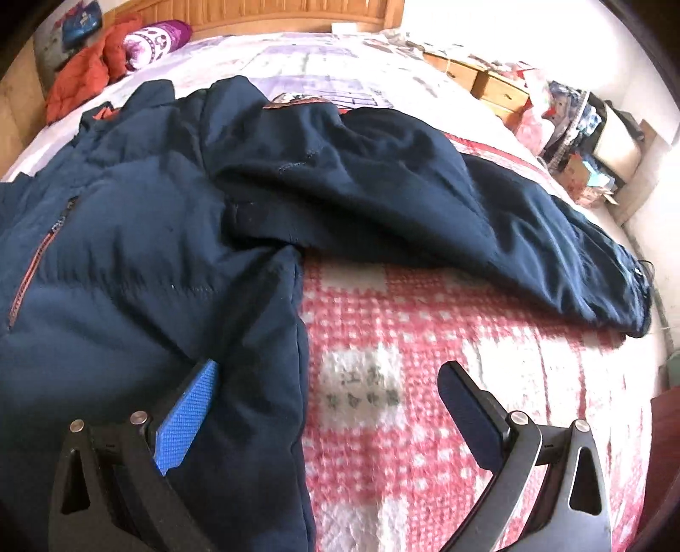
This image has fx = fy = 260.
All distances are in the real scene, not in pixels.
Question: How far is it from point (354, 468) over to point (553, 342)? Round it.
Answer: 15 cm.

Question: Find the distance between point (376, 460) and the camera. Round it.
Answer: 9 cm.

Question: What's the camera depth reading for point (333, 478)? Round it.
Answer: 9 cm.

Question: How distant is point (165, 353) from point (376, 460)? Round it.
Answer: 11 cm.

